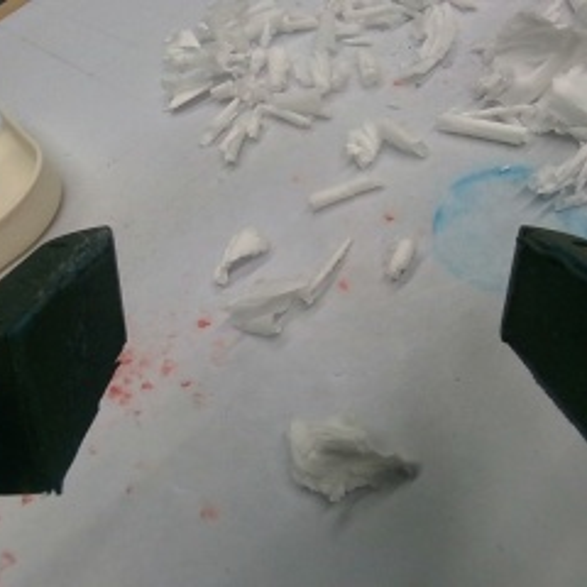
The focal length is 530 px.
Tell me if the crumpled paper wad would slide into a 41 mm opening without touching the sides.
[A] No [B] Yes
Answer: [B]
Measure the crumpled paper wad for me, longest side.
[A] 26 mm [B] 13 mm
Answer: [A]
